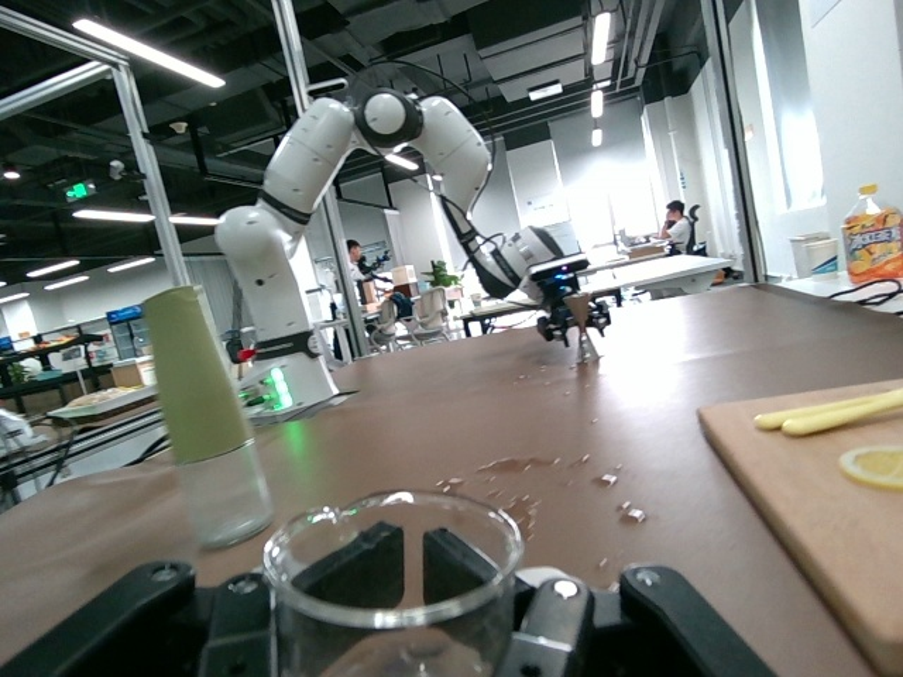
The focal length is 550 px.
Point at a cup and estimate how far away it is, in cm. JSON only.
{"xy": [392, 584], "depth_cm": 13.1}
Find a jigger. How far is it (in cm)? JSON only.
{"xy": [579, 302], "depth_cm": 94.4}
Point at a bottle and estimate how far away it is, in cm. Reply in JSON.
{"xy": [872, 246], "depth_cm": 108.7}
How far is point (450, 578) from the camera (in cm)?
12.4
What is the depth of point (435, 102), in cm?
103.5
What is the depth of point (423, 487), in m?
0.527
